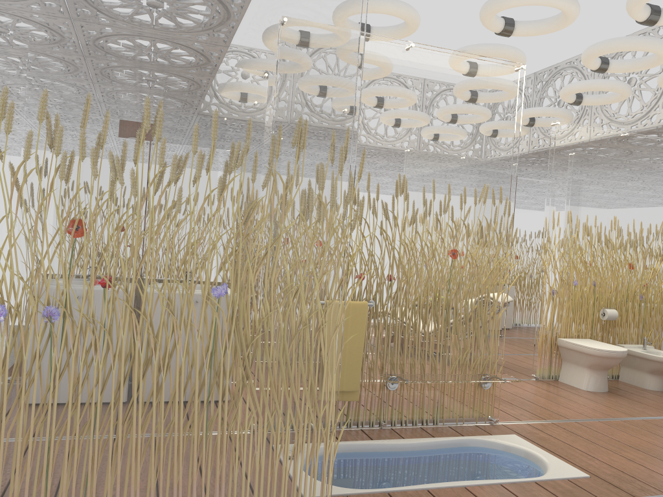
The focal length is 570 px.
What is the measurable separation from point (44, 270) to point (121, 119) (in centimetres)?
61

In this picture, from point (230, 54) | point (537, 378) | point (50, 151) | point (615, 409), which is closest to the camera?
point (50, 151)

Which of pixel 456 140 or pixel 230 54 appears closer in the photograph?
pixel 230 54

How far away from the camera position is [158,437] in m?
2.20

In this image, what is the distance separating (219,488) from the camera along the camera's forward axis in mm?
2278

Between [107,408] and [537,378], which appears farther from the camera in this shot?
[537,378]

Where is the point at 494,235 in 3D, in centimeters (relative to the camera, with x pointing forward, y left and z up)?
(408, -116, 9)

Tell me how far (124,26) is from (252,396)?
4.89ft

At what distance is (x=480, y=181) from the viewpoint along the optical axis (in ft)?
13.2

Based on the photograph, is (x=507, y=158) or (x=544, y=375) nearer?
(x=507, y=158)

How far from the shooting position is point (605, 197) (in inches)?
234

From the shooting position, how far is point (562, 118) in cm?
746

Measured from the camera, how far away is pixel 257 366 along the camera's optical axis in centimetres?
231

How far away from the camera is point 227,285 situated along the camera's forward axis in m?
2.26

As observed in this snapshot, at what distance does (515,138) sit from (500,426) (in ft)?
6.78

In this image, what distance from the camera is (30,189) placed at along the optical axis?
6.67 ft

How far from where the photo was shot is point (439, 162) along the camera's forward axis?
3934mm

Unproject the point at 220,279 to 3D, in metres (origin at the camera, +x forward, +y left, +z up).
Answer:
(2.25, 0.44, -0.12)

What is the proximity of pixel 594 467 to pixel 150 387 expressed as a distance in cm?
270

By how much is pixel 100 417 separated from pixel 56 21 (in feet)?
4.73

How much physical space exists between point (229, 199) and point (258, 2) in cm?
79

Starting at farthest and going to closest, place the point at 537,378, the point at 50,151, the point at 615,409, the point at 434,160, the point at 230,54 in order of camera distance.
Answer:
the point at 537,378 → the point at 615,409 → the point at 434,160 → the point at 230,54 → the point at 50,151

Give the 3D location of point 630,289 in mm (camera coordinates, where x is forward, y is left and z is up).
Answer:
(6079, -3164, -435)
